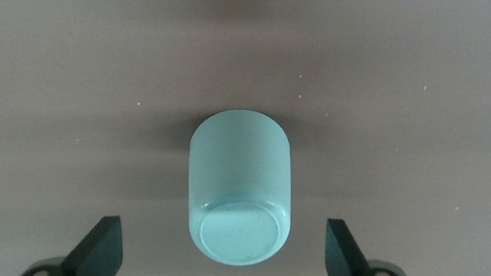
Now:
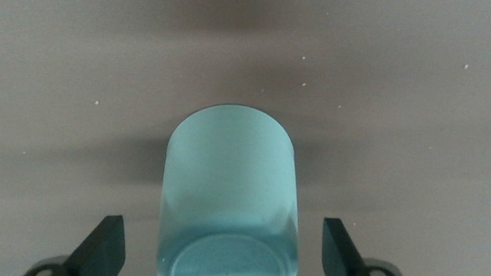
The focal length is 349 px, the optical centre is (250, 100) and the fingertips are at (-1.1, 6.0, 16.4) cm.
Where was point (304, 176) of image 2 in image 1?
[298, 162]
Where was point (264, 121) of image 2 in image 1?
[266, 123]
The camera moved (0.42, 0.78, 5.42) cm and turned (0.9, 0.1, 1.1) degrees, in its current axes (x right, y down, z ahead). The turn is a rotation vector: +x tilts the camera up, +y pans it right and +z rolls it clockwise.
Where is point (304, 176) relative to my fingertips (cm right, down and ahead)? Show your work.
In image 1: (298, 162)
Lens distortion: small
Without the rotation = (298, 162) rotated by (-0.9, -0.1, -1.1) degrees = (299, 167)
Shift in y = 167 - 176 = -9 px, too small to triangulate
Estimated depth ~ 21.6 cm
Right of the camera = (x - centre x) * depth / focal length = (304 - 250) * 21.6 / 349 = 3.3 cm
Down from the camera = (y - centre y) * depth / focal length = (176 - 100) * 21.6 / 349 = 4.7 cm
Offset = (right, down, depth) - fingertips = (3.3, 4.7, 21.6) - (-1.1, 6.0, 16.4) = (4.4, -1.3, 5.2) cm
Is that point where the fingertips would close? no
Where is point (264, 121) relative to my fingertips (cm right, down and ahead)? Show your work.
In image 1: (266, 123)
Lens distortion: small
Without the rotation = (266, 123) rotated by (-0.9, -0.1, -1.1) degrees = (266, 128)
Shift in y = 128 - 121 = 7 px, too small to triangulate
Estimated depth ~ 19.3 cm
Right of the camera = (x - centre x) * depth / focal length = (264 - 250) * 19.3 / 349 = 0.8 cm
Down from the camera = (y - centre y) * depth / focal length = (121 - 100) * 19.3 / 349 = 1.2 cm
Offset = (right, down, depth) - fingertips = (0.8, 1.2, 19.3) - (-1.1, 6.0, 16.4) = (1.9, -4.8, 2.9) cm
Is that point where the fingertips would close? no
